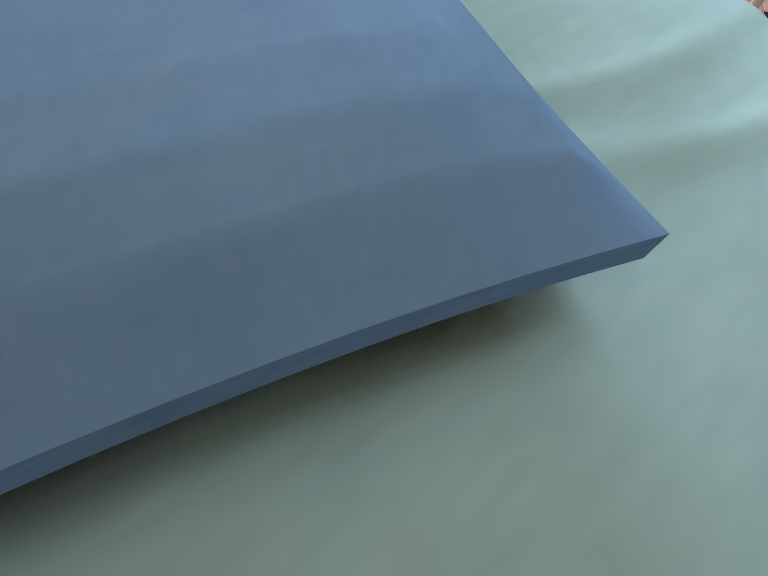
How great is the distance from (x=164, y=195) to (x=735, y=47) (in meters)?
0.575

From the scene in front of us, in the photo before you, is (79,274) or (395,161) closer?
(79,274)

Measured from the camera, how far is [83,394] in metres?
0.172

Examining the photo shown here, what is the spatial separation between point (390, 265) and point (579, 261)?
101mm

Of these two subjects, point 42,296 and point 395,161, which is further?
point 395,161

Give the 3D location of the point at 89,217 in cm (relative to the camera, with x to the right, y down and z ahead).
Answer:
(-10.6, -2.5, 16.9)

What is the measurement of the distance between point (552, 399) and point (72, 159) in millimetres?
264

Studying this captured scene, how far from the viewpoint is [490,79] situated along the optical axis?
0.228 meters

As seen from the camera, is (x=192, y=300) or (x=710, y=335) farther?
(x=710, y=335)

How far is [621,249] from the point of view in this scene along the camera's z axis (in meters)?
0.241

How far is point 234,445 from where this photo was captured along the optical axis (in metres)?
0.248

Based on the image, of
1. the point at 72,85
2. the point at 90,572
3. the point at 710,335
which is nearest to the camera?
the point at 72,85

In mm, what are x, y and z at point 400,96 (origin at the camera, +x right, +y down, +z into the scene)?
(7, -85, 208)

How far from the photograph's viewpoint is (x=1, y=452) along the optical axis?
16.6 cm

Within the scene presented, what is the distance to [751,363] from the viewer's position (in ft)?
0.974

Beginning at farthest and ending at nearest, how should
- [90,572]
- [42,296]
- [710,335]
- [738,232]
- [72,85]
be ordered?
[738,232] > [710,335] > [90,572] > [72,85] > [42,296]

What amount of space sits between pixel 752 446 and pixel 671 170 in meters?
0.216

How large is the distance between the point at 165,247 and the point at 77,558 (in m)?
0.158

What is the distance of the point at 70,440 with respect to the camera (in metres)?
0.174

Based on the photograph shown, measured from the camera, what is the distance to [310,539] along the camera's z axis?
0.229 metres

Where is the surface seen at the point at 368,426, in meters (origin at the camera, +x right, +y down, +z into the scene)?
(-0.009, 0.076, 0.259)

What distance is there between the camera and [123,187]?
0.571ft

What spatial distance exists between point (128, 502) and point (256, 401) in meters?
0.075
